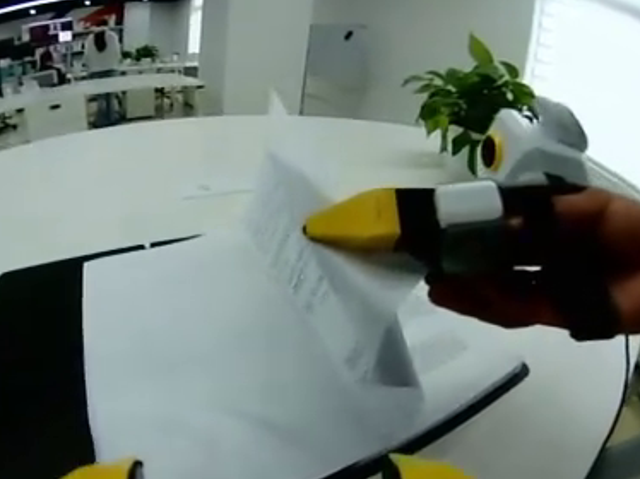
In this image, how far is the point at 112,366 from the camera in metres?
0.23

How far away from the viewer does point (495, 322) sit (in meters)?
0.18

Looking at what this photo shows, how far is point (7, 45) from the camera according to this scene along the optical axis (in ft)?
10.23

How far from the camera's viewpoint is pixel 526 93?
30.62 inches

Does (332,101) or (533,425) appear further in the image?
(332,101)

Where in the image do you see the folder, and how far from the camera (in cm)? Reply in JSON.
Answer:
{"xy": [21, 384], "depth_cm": 18.9}

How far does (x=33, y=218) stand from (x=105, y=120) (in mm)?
4317

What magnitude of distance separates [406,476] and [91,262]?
37.5 centimetres

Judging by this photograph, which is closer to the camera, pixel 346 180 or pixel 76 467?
pixel 76 467

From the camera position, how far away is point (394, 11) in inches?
102.32

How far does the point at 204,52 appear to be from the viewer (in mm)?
2729

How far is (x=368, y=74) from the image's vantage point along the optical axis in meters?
3.00

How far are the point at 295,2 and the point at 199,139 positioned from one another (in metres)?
2.46

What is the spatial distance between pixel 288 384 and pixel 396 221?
0.488ft

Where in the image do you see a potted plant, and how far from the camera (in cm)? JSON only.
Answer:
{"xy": [464, 93], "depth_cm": 83.5}

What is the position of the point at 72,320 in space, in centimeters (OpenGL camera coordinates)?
(-21.8, -6.6, -25.9)

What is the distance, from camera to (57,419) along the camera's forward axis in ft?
0.58

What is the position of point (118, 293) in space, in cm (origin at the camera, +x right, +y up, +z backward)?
(-18.9, -4.7, -30.1)

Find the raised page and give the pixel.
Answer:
[319,289]

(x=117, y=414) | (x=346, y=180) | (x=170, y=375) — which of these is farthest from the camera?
(x=346, y=180)
